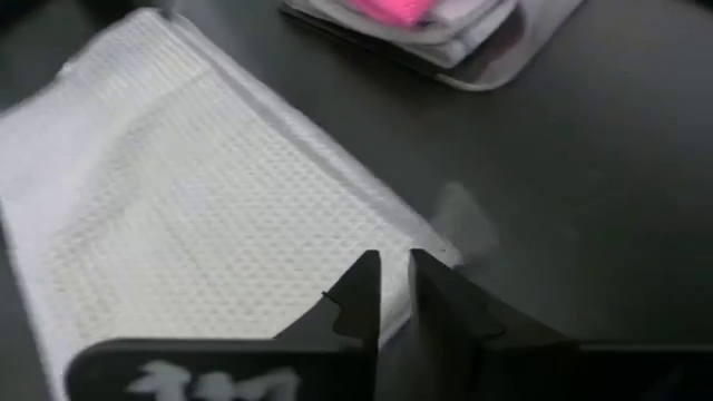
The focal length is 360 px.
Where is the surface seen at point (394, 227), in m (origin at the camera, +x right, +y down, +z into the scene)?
(0.021, 0.014, 0.199)

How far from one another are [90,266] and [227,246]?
0.318ft

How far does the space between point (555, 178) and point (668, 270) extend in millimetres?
63

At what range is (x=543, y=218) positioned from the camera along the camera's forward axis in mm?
183

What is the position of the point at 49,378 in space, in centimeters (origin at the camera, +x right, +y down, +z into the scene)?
(-17.2, 9.8, 20.0)

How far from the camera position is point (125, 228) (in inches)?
9.45

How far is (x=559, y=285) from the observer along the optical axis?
16.7cm

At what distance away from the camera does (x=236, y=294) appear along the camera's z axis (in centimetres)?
20.0

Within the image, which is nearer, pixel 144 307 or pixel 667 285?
pixel 667 285

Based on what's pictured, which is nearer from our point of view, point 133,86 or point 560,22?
point 560,22

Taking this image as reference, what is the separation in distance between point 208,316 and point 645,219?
0.228 metres

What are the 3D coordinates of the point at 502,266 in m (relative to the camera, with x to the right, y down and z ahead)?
(0.071, 0.032, 0.176)

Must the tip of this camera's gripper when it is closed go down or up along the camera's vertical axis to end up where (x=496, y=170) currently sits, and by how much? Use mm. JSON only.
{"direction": "up", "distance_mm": 36}

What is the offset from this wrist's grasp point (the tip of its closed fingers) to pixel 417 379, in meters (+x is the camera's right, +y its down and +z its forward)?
(0.016, 0.061, 0.052)

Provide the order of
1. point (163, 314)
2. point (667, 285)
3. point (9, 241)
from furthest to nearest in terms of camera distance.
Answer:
point (9, 241), point (163, 314), point (667, 285)

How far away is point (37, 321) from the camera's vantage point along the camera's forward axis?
22.0 centimetres

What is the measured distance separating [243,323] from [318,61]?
0.194 m

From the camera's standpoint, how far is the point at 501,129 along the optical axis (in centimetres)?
21.3

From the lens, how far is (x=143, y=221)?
0.786ft

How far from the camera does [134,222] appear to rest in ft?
0.790

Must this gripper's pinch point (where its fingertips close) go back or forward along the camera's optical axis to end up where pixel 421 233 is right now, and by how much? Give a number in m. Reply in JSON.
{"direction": "forward", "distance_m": 0.084}

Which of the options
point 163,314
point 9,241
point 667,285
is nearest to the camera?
point 667,285

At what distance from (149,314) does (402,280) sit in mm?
146

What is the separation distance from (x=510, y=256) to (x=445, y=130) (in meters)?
0.086

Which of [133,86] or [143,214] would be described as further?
[133,86]

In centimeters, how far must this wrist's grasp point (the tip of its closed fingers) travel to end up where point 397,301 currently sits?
7.7

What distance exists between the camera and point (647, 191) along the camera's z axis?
17.8 centimetres
